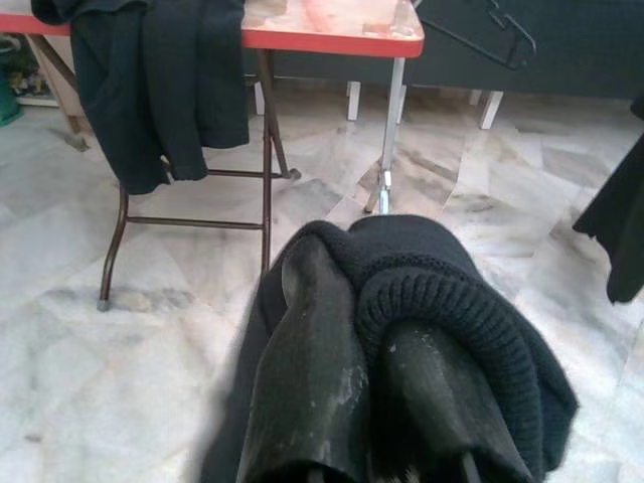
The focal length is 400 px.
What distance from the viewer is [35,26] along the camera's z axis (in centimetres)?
47.5

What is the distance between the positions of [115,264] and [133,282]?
9.0 centimetres

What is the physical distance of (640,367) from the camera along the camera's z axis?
37.05 inches

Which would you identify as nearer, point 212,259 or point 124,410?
point 124,410

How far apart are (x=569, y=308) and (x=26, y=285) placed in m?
1.400

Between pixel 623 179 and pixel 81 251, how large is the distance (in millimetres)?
1402

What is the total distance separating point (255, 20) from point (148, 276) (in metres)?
0.776

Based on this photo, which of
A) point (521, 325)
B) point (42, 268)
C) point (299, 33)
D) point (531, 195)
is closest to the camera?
point (521, 325)

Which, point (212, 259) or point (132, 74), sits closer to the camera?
point (132, 74)

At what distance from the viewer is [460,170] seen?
4.884 ft

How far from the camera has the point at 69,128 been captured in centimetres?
150.7

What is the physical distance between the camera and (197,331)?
3.087 feet

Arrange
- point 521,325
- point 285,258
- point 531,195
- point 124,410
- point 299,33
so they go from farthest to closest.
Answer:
point 531,195, point 124,410, point 299,33, point 285,258, point 521,325

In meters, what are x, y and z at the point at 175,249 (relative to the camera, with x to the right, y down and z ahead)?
(-0.405, 0.011, 1.117)

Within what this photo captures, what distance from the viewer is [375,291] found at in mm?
64

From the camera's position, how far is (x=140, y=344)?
2.982 feet

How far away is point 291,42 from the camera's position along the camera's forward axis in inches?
17.38

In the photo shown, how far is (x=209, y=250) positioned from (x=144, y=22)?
29.05 inches

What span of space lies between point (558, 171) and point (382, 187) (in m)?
0.992

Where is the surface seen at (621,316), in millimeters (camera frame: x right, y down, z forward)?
(790, 187, 1041)

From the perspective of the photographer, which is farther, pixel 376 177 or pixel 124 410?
pixel 376 177

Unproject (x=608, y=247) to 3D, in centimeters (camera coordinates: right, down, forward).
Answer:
(75.8, 0.4, 104.4)

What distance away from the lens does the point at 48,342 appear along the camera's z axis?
0.899 meters
